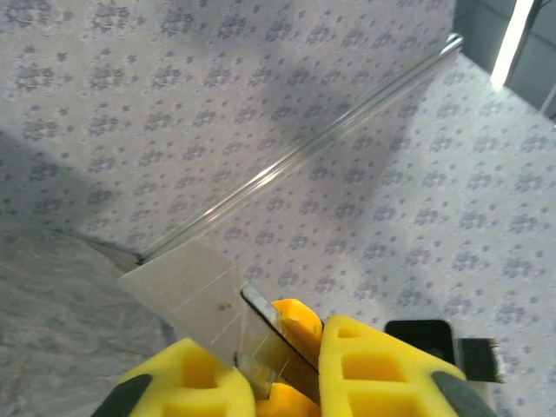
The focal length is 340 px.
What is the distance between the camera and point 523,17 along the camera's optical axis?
1960mm

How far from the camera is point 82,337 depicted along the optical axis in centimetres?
55.6

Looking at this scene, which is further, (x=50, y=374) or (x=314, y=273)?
(x=314, y=273)

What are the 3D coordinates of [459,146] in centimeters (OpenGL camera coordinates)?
(38.8, 13.8, -74.3)

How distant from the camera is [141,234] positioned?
2.699 ft

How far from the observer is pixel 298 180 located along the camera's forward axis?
0.85 meters

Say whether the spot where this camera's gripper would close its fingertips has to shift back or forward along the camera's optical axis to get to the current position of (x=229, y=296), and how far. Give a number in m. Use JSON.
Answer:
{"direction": "back", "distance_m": 0.022}

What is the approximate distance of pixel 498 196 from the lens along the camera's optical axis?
685mm

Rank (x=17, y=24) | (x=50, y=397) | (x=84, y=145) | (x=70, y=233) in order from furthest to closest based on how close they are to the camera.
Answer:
(x=70, y=233) → (x=84, y=145) → (x=50, y=397) → (x=17, y=24)

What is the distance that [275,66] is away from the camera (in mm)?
631

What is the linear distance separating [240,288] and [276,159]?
0.79 meters

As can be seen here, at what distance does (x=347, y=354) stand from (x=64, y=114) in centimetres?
57.7

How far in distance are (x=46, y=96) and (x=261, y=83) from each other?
1.141 ft

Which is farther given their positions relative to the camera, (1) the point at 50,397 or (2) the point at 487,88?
(2) the point at 487,88

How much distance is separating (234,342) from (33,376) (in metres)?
0.54

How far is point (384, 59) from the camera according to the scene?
0.76 metres

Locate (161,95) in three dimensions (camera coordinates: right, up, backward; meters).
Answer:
(-0.201, 0.187, -0.562)

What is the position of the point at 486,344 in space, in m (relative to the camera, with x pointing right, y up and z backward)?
(0.117, -0.078, -0.193)

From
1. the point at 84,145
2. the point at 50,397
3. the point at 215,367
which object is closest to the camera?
the point at 215,367

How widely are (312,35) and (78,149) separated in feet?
1.49

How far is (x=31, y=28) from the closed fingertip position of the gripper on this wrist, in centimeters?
50.3

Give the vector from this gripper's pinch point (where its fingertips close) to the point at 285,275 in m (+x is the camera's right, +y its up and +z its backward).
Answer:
(0.006, -0.117, -0.686)

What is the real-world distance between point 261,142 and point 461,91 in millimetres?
476

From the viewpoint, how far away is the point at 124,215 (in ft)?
2.43

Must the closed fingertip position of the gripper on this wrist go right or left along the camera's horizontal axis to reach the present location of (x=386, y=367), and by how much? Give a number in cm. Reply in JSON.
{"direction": "right", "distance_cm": 2.0}

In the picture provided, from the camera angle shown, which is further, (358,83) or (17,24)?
(358,83)

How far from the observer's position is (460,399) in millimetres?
54
